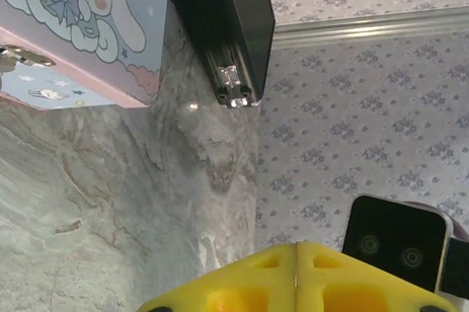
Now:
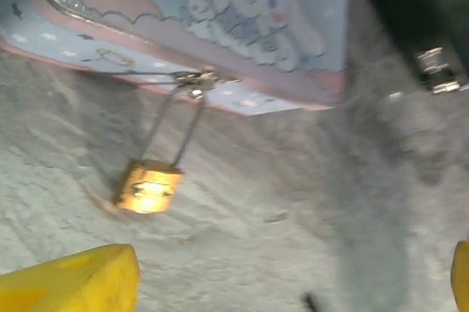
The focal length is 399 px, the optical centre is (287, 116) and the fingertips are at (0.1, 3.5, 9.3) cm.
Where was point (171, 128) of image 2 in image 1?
out of view
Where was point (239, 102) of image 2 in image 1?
[38, 92]
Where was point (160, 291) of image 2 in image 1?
out of view
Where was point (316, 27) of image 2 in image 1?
[138, 23]
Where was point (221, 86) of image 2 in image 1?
[24, 69]
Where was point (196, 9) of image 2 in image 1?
out of view
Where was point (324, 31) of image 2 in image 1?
[145, 28]
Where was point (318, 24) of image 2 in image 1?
[140, 20]
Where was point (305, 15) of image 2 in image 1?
[128, 8]
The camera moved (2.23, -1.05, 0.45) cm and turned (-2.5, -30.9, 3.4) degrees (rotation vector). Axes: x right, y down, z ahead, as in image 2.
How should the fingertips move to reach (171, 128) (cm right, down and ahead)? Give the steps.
Same point in image 1: out of view, so can't triangulate
Depth ~ 24.0 cm
Right of the camera = (x - centre x) * depth / focal length = (171 - 287) * 24.0 / 399 = -7.0 cm
Down from the camera = (y - centre y) * depth / focal length = (128 - 116) * 24.0 / 399 = 0.7 cm
Offset = (right, down, depth) - fingertips = (-7.0, 0.7, 24.0) - (0.1, 3.5, 9.3) = (-7.1, -2.8, 14.7) cm
Would closing now pinch that exact spot? no
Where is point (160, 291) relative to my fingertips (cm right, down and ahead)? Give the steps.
Same point in image 1: out of view, so can't triangulate
Depth ~ 22.5 cm
Right of the camera = (x - centre x) * depth / focal length = (160 - 287) * 22.5 / 399 = -7.2 cm
Down from the camera = (y - centre y) * depth / focal length = (291 - 116) * 22.5 / 399 = 9.9 cm
Offset = (right, down, depth) - fingertips = (-7.2, 9.9, 22.5) - (0.1, 3.5, 9.3) = (-7.3, 6.4, 13.2) cm
Would closing now pinch that exact spot? no
